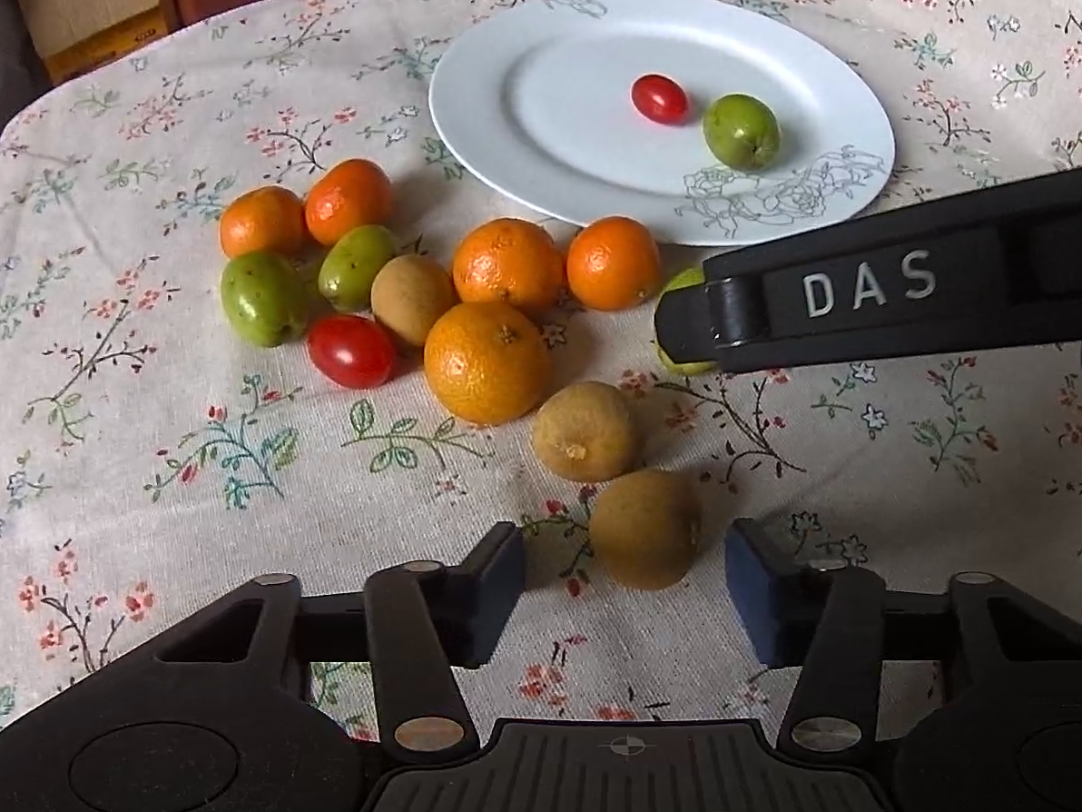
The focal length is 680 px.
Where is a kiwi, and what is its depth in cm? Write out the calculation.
Position in the image: (645, 518)
Edge pixels: (645, 470), (645, 589)
Size in pixels = 589 - 470 = 119 px
Actual size ≈ 2.9 cm
Distance from the camera = focal length × actual size / size in pixels = 680 × 2.9 / 119 = 16.6 cm
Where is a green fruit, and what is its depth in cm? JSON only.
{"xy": [262, 292], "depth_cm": 18.5}
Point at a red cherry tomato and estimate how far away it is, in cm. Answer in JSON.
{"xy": [353, 350], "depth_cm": 18.2}
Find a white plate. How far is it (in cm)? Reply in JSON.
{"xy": [529, 92], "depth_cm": 28.0}
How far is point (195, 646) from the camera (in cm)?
7.2
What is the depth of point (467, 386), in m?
0.17
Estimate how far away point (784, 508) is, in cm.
18.1
